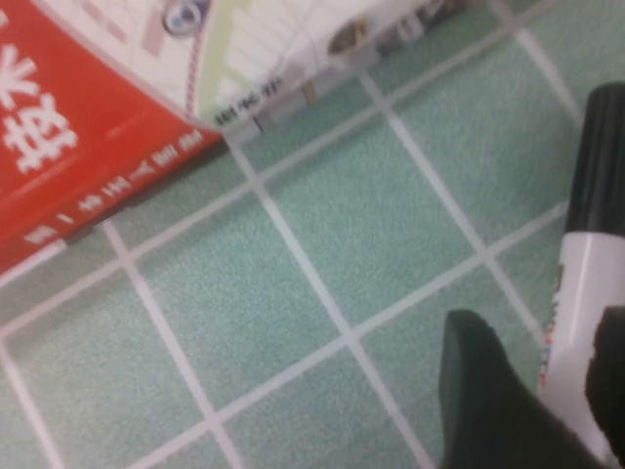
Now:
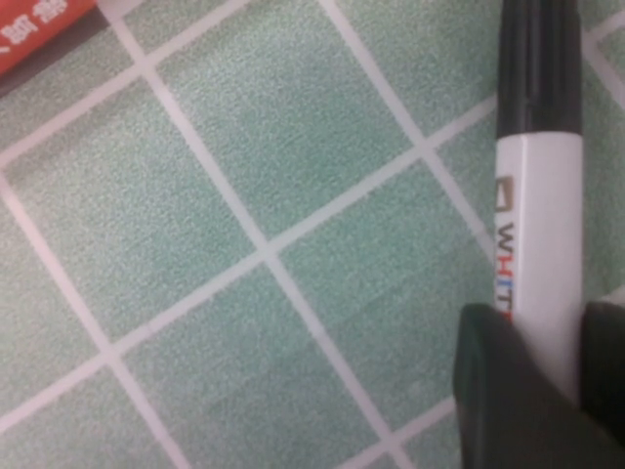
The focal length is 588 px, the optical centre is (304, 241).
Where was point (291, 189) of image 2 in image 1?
[372, 285]
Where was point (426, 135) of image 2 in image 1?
[487, 244]
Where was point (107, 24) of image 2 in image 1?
[228, 151]
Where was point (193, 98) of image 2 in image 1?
[293, 208]
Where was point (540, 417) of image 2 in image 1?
on the gripper
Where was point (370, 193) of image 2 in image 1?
[439, 291]
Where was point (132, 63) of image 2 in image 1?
[246, 180]
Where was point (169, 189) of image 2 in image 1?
[270, 281]
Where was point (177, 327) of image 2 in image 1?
[271, 400]
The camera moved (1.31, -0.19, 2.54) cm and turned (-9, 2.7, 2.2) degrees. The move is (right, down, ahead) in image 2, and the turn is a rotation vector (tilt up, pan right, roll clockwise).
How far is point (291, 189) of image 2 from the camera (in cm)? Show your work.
Match in image 1: (372, 285)
Lens distortion: small
With the camera's turn undone = (372, 285) rotated by (9, -2.7, -2.2) degrees = (344, 190)
Shift in x = 344 - 291 = 53 px
Pixels from centre = 344 - 304 = 40 px
Depth = (focal length * move right - pixels from centre * move ahead) / shift = (588 * 1.31 - 40 * 2.54) / 53 = (770.28 - 101.6) / 53 = 668.68 / 53 = 12.6 cm
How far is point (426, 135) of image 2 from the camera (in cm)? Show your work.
Match in image 1: (487, 244)
Lens distortion: small
With the camera's turn undone = (487, 244) rotated by (9, -2.7, -2.2) degrees = (457, 145)
Shift in x = 457 - 426 = 31 px
Pixels from centre = 457 - 304 = 153 px
Depth = (focal length * move right - pixels from centre * move ahead) / shift = (588 * 1.31 - 153 * 2.54) / 31 = (770.28 - 388.62) / 31 = 381.66 / 31 = 12.3 cm
